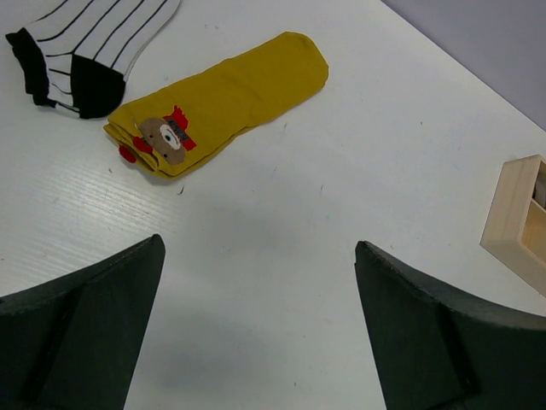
sideways move needed to align with the sock at column 173, row 130? Use cm. Number only. Positive means right.
-9.6
Advance the TCP 8 cm along its approach direction: would it remain short of the sock at column 173, row 130?
yes
